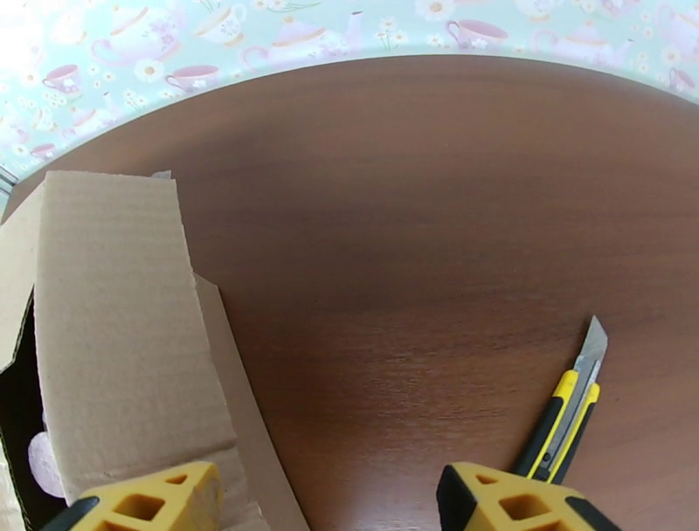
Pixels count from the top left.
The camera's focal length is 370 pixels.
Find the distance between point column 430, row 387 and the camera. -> Somewhere near 0.212 m.
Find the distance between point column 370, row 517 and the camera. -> Somewhere near 0.196 m.
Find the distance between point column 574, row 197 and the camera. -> Somewhere near 0.222 m.
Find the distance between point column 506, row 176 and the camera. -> Somewhere near 0.237 m.
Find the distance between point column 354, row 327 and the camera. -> Somewhere near 0.231 m.
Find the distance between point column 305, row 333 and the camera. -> Somewhere near 0.237 m.
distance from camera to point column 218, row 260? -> Its depth is about 0.266 m.
